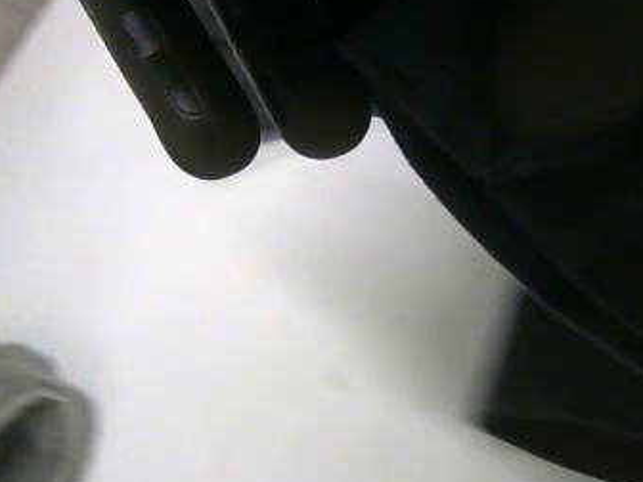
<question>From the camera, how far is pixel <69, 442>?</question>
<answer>309 mm</answer>
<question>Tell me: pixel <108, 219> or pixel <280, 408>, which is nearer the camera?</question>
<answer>pixel <280, 408></answer>
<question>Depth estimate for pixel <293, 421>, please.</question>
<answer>250 mm</answer>
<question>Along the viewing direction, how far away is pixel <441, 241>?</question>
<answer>241 mm</answer>
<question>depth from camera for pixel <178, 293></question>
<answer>322 mm</answer>
